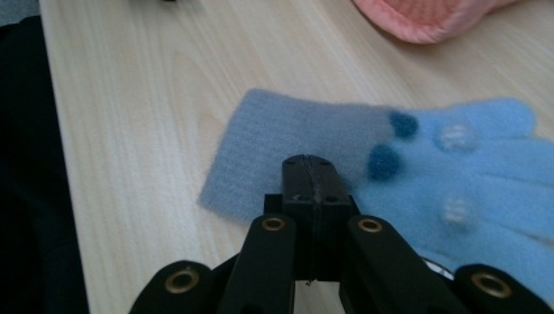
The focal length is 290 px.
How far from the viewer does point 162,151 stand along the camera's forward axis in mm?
133

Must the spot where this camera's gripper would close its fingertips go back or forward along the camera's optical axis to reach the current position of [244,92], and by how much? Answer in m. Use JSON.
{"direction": "forward", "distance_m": 0.026}

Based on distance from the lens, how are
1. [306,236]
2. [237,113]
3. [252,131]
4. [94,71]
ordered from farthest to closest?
[94,71] > [237,113] > [252,131] > [306,236]

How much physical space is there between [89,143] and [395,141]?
14.4cm

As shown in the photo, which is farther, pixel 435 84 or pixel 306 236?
pixel 435 84

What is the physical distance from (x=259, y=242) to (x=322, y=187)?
0.027 meters

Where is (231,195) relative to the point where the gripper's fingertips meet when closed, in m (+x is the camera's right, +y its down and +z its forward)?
(-0.028, 0.010, 0.009)

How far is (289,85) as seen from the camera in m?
0.137

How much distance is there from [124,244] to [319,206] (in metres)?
0.091

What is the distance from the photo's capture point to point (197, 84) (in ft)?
0.473

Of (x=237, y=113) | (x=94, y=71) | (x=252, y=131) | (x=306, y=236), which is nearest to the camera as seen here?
(x=306, y=236)

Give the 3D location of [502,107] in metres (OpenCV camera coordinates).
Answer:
(0.097, -0.021, 0.122)

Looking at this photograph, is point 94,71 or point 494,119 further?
point 94,71

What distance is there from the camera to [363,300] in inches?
2.39

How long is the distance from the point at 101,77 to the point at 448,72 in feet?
0.579

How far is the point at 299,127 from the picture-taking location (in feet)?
0.358

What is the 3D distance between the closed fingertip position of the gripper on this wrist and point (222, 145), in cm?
3.9

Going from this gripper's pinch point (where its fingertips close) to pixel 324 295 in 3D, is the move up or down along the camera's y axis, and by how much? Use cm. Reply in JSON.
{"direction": "down", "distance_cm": 3.6}

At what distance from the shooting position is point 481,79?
12.7 cm

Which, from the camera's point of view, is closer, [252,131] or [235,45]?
[252,131]

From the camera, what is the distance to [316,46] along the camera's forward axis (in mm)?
143

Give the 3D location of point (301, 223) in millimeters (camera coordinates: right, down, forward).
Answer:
(7, 18, 75)

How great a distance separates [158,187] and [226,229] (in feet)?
0.123

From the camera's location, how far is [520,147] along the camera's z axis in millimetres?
115

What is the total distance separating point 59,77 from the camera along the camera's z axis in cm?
15.8

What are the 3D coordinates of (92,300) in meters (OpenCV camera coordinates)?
(-0.074, 0.058, 0.113)

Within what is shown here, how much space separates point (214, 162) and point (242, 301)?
3.35 inches
